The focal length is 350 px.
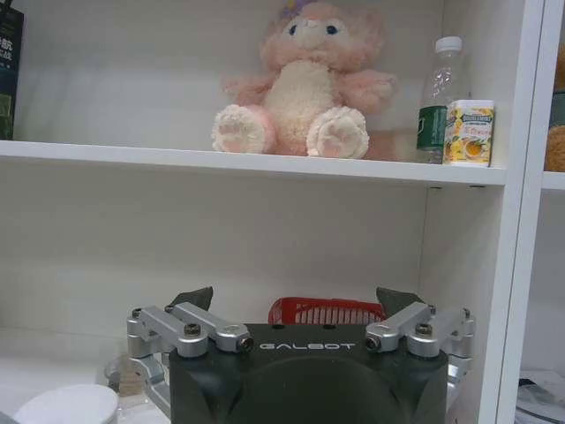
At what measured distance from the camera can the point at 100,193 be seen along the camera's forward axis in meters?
0.649

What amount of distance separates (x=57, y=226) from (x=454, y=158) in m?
0.688

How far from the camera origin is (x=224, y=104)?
61.8 cm

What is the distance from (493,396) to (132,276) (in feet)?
1.941

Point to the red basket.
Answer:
(326, 310)

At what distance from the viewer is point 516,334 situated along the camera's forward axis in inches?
14.86

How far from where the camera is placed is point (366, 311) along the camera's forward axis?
24.30 inches

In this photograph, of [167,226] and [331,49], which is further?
[167,226]

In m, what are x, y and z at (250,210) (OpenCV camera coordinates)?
(-0.052, -0.007, 0.630)

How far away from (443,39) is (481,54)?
0.174ft

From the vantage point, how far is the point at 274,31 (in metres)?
0.538

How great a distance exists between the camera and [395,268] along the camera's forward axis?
61.9 centimetres

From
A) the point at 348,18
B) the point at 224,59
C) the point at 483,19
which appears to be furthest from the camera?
the point at 224,59

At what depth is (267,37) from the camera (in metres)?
0.543

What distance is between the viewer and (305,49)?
0.493m

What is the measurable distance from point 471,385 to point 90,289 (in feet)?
2.132

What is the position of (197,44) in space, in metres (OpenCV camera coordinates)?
(-0.146, -0.306, 0.616)

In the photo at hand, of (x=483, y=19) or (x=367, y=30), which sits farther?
(x=367, y=30)
